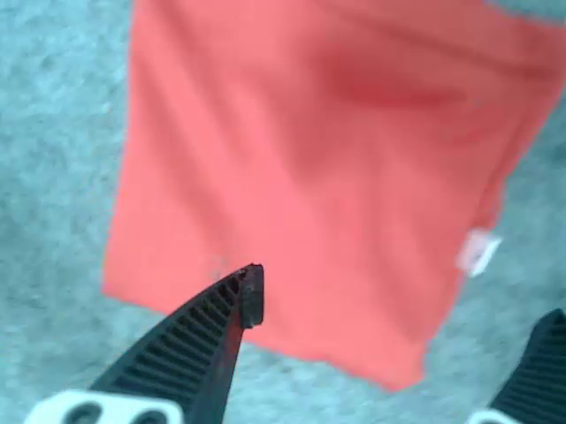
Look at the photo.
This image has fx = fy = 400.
The z-distance from the camera to the small white tag at <477, 249> is 0.184 meters.
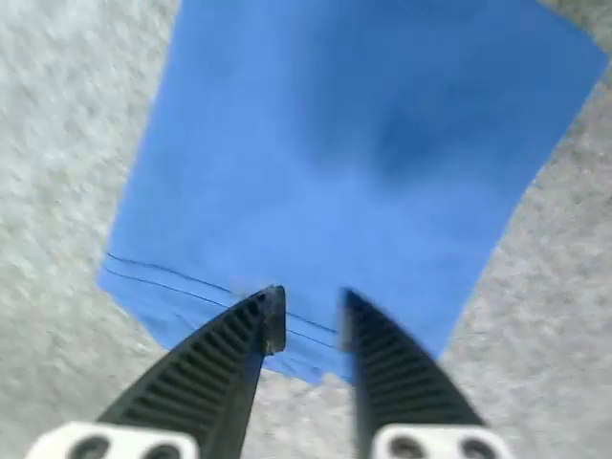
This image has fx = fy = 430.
The z-distance from the camera to the blue shirt at <363, 163> is 0.181 meters.
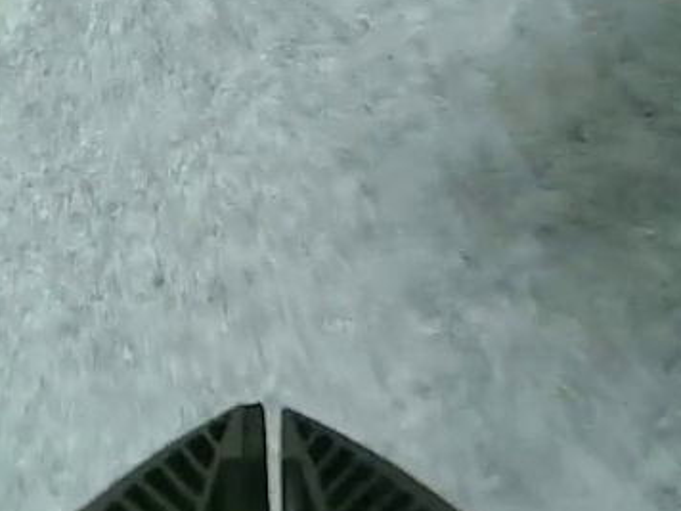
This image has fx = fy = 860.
The z-distance from the camera to the tabletop at <379, 108> is 0.231 meters.
